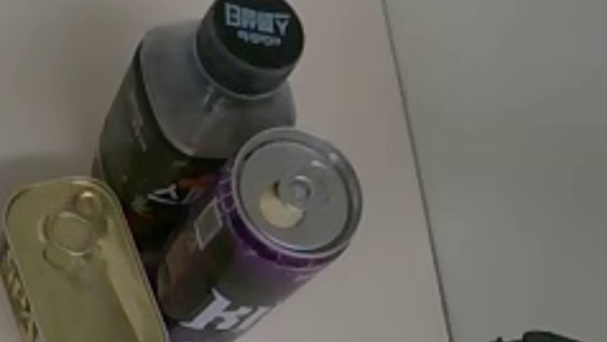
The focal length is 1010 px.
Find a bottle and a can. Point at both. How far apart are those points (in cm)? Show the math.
Bottle: pixel (207, 82), depth: about 40.0 cm
Can: pixel (281, 213), depth: about 38.1 cm
Offset across the image: about 6.0 cm
Depth offset = 40.0 - 38.1 = 1.9 cm
Total distance = sqrt(offset across the image^2 + depth offset^2) = sqrt(6.0^2 + 1.9^2) = 6.3 cm
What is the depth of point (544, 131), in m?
0.50
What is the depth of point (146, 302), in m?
0.46
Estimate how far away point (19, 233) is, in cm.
45.4
